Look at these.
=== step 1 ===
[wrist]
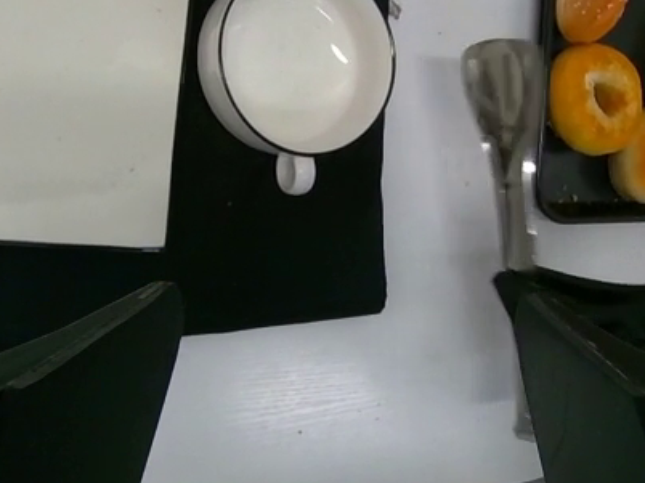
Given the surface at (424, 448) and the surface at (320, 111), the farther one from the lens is the surface at (424, 448).
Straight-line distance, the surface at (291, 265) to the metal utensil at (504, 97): eighteen centimetres.
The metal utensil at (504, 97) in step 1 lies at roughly forty centimetres from the camera.
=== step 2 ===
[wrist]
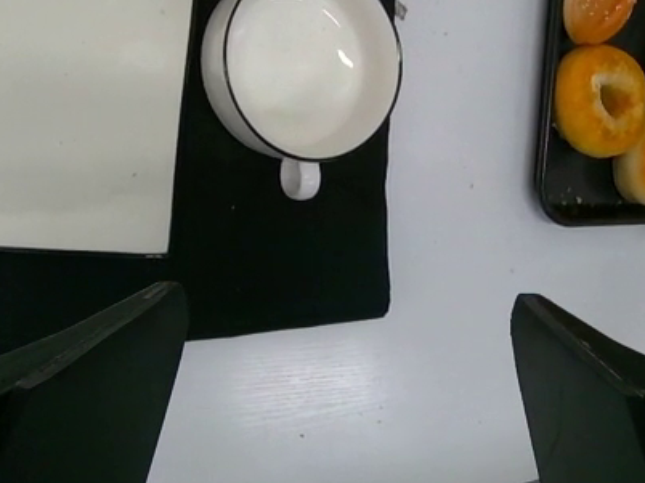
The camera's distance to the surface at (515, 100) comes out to forty-seven centimetres.
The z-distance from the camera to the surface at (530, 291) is fifty-two centimetres.
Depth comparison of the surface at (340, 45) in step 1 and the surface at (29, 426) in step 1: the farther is the surface at (340, 45) in step 1.
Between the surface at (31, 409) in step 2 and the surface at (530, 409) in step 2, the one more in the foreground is the surface at (31, 409) in step 2.
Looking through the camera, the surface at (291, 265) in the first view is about forty-one centimetres away.
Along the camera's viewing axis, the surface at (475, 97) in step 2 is forty-six centimetres out.
